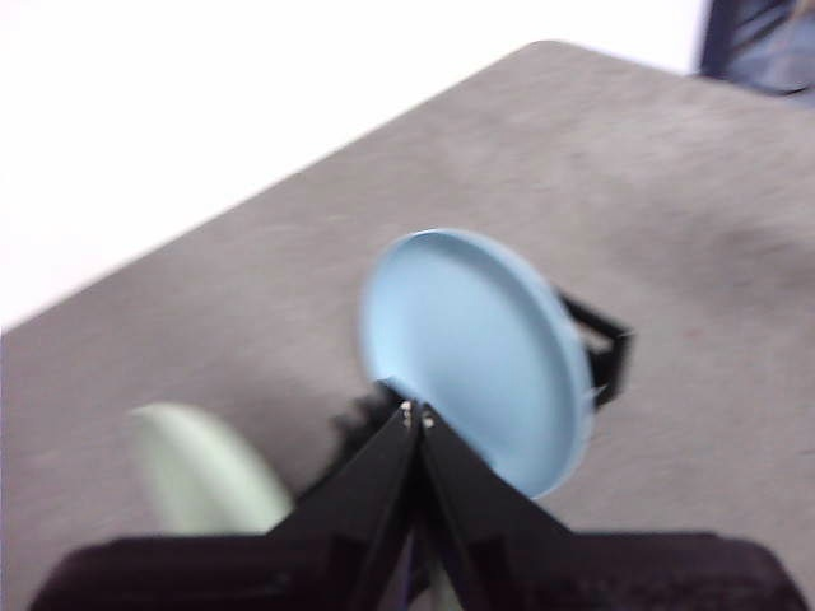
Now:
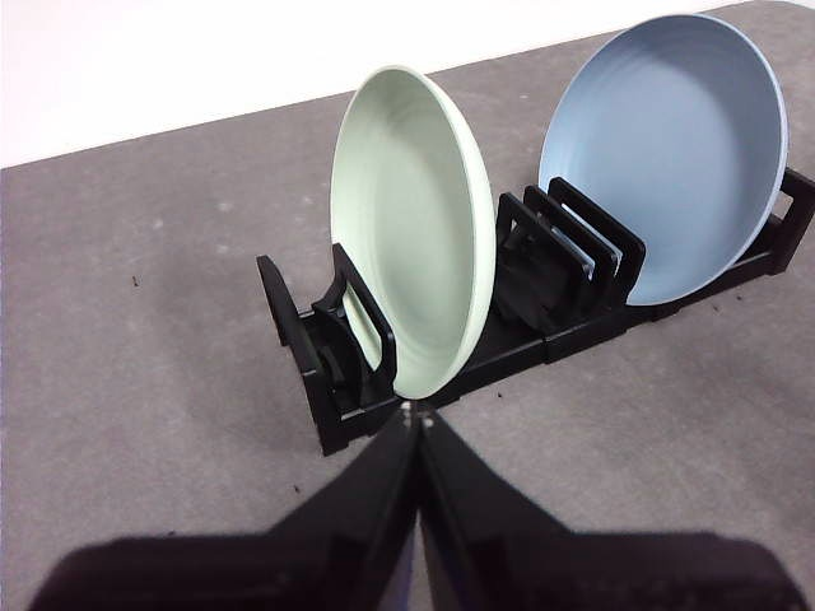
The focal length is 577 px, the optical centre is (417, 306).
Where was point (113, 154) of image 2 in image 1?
out of view
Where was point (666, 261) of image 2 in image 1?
[502, 454]
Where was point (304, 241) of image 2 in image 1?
[136, 490]
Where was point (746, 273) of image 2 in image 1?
hidden
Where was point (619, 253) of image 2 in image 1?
hidden
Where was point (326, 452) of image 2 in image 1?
out of view
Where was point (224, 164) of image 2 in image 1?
[28, 399]
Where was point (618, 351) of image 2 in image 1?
hidden
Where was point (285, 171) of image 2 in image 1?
[100, 391]
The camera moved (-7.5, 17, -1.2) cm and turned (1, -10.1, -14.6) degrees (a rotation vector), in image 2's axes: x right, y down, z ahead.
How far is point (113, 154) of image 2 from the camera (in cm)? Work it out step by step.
Match in image 1: out of view, so can't triangulate
Estimated depth: about 65.8 cm
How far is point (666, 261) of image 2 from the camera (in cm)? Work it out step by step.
Match in image 1: (502, 454)
Lens distortion: small
Corrected for the turn = (502, 454) rotated by (-1, 10.1, 14.6) degrees = (565, 501)
Shift in y = 501 - 261 = 240 px
Pixels from centre = 501 - 306 = 195 px
Depth = (focal length * move down - pixels from centre * move ahead) / shift = (577 * 17 - 195 * (-1.2)) / 240 = (9809 - (-234)) / 240 = 10043 / 240 = 41.8 cm
